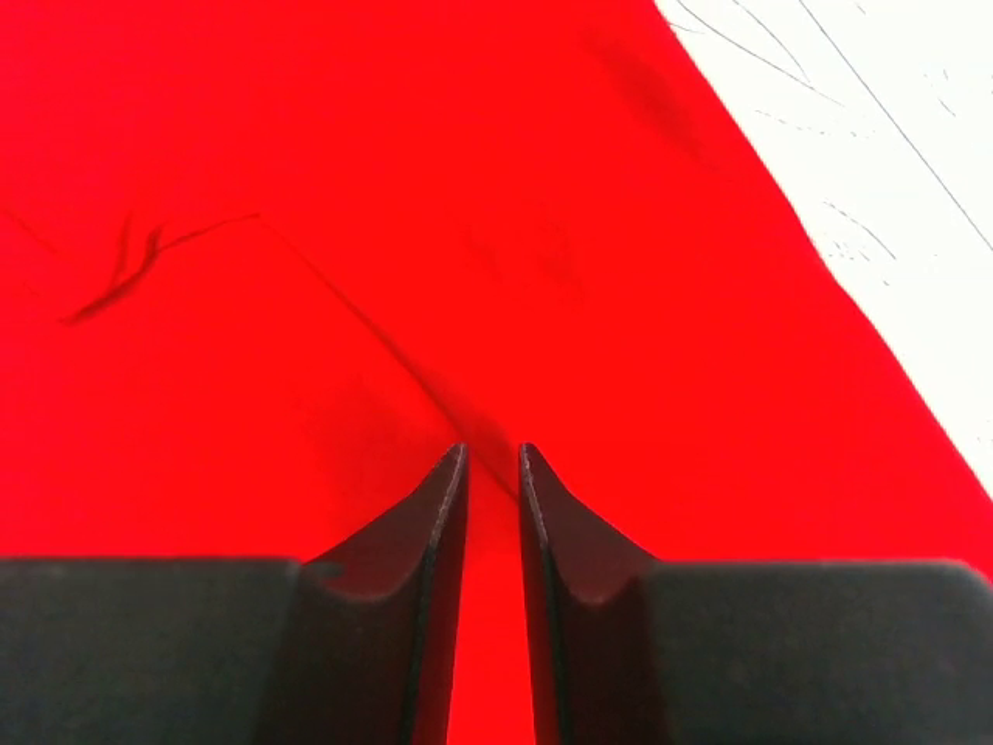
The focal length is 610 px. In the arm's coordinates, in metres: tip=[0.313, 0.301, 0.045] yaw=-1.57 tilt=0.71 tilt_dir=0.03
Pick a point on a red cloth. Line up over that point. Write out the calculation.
Red cloth: pixel (512, 233)
Where the gripper would land: (495, 431)
Error right in the image ≈ 0.005 m
Error up in the image ≈ 0.055 m
Image right, in the arm's axes = (cos(yaw), sin(yaw)) = (cos(-1.57), sin(-1.57)) = (0.001, -1.000)
Image up, in the arm's axes = (-sin(yaw), cos(yaw)) = (1.000, 0.001)
Move = error right * image right + error up * image up = 0.005 * (0.001, -1.000) + 0.055 * (1.000, 0.001) = (0.055, -0.005) m
New position = tip + move = (0.313, 0.301) + (0.055, -0.005) = (0.368, 0.296) m
Distance to move = sqrt(0.055^2 + (-0.005)^2) = 0.055 m
Lined up before moving (within 0.02 m)? 0.055 >= 0.02, so no
